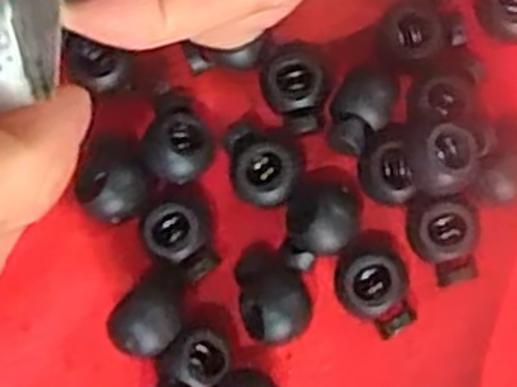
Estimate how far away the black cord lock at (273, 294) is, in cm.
20.2
